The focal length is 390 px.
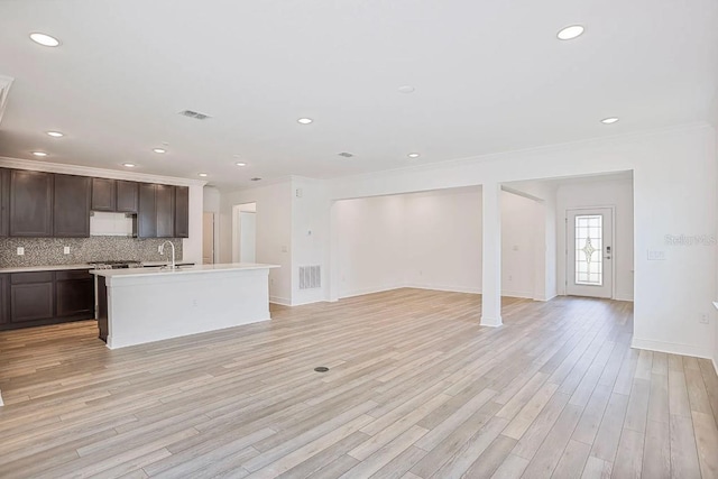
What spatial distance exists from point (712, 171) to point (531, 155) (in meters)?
1.91

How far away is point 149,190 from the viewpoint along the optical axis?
7293 mm

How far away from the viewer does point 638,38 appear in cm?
245

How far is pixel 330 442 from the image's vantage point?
252 cm

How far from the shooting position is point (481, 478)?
215 cm

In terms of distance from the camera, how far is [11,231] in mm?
5840

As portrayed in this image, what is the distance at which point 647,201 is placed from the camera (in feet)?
14.8

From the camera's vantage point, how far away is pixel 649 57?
2.71 m

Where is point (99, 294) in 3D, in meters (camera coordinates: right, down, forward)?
(-3.40, 0.72, 5.11)

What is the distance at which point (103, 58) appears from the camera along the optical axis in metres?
2.72

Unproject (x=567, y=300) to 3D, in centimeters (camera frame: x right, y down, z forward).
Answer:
(442, 129, 827)

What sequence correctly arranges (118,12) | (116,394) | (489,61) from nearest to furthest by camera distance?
(118,12), (489,61), (116,394)

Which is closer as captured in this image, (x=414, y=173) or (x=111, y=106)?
(x=111, y=106)

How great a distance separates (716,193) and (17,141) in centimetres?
799

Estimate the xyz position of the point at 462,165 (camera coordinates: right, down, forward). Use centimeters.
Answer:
(163, -116, 611)

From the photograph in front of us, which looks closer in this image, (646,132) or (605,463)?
(605,463)

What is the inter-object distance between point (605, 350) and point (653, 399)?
148 cm

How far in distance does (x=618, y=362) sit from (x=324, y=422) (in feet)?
10.7

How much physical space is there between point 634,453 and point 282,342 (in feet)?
12.0

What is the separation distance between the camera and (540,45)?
99.7 inches

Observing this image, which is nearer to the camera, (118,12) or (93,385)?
(118,12)

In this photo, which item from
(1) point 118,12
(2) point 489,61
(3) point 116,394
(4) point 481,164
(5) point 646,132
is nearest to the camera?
(1) point 118,12

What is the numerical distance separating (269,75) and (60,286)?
535cm
